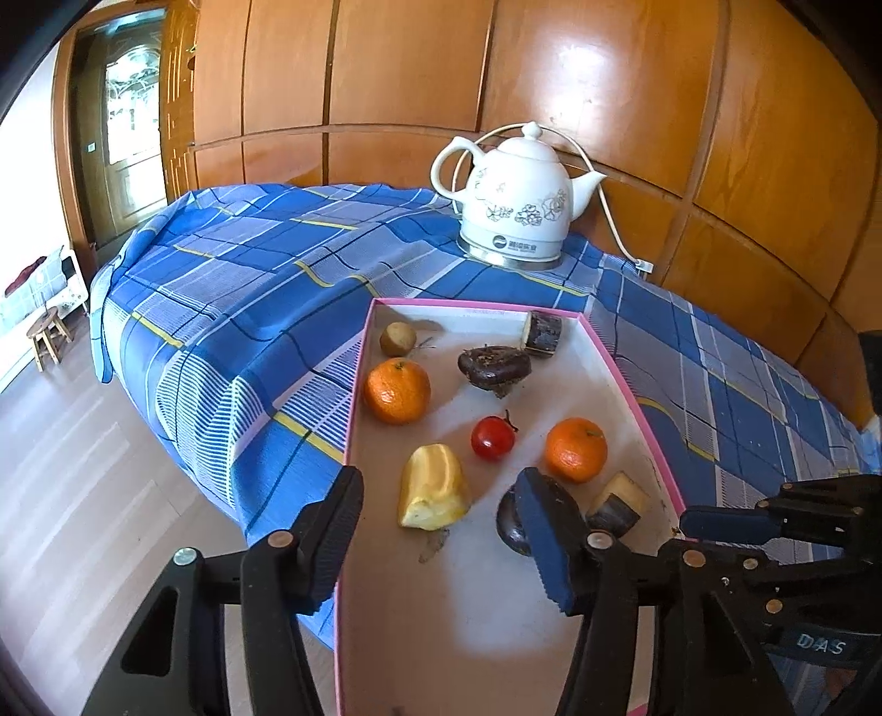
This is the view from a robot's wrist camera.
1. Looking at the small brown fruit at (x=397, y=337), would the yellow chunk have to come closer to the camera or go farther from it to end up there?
farther
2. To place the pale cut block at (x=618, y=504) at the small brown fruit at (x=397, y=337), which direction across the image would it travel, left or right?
left
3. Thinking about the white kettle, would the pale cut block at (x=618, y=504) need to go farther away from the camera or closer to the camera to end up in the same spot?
farther
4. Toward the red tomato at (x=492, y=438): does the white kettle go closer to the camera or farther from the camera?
closer
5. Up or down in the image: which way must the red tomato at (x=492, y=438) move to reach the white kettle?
up
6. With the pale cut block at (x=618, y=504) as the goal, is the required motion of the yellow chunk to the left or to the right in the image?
right
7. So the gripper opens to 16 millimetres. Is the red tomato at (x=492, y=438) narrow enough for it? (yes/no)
no
